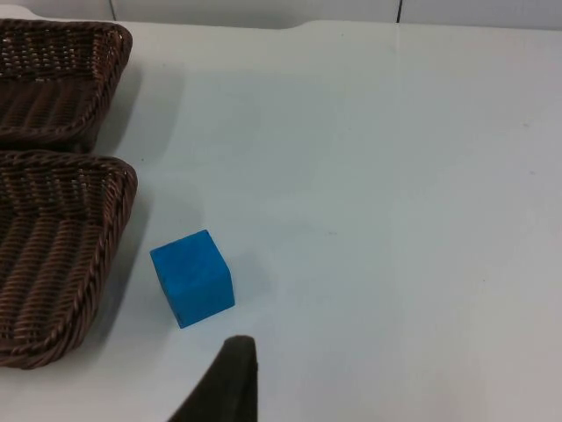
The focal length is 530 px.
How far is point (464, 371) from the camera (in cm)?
40.9
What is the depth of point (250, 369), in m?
0.10
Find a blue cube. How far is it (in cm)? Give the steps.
Position in the image: (191, 270)
Edges: (179, 240), (211, 314)
Apparent size = √((211 - 179)² + (314 - 240)²) = 81 px
Real size ≈ 6.6 cm
Distance from the camera = focal length · real size / apparent size = 530 · 6.6 / 81 = 43.2 cm
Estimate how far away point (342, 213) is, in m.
0.51
